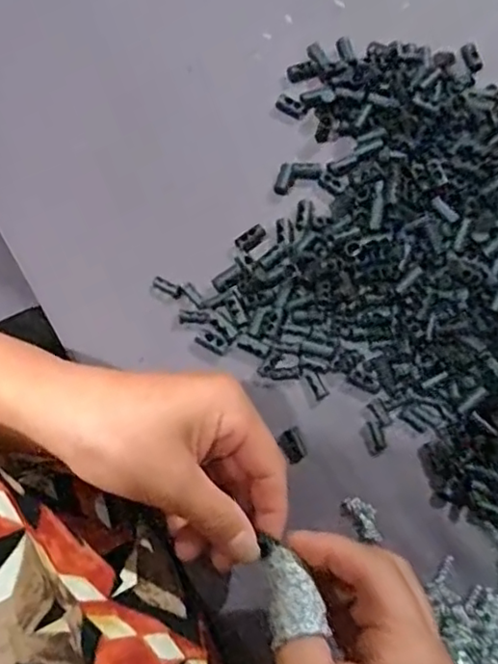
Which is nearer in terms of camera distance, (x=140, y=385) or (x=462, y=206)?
(x=140, y=385)

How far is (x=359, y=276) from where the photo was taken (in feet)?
1.218

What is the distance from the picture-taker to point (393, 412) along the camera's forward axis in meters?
0.362

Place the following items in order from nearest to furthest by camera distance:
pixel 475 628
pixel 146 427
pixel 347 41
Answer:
1. pixel 146 427
2. pixel 475 628
3. pixel 347 41

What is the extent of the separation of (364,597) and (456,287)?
0.191 metres

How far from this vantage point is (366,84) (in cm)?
41.9

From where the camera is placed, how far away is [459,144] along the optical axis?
1.314 ft

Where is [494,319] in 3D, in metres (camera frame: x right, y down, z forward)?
(0.136, -0.005, 0.362)

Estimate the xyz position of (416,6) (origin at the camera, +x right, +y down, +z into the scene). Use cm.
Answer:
(11.4, -22.5, 46.1)

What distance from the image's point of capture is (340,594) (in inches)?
11.12

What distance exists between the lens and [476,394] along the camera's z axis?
356mm

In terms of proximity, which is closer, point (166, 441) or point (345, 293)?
point (166, 441)

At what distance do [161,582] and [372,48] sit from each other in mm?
368

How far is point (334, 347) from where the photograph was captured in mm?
367

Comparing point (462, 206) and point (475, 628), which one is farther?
point (462, 206)

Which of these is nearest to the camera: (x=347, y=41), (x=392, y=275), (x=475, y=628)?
(x=475, y=628)

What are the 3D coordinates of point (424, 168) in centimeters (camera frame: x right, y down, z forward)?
(10.4, -9.8, 39.6)

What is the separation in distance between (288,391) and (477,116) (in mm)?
215

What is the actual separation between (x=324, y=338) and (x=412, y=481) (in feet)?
0.309

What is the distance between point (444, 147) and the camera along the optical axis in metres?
0.399

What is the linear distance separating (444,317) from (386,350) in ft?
0.119

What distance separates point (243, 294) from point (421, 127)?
15.5 centimetres

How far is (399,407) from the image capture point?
0.362m
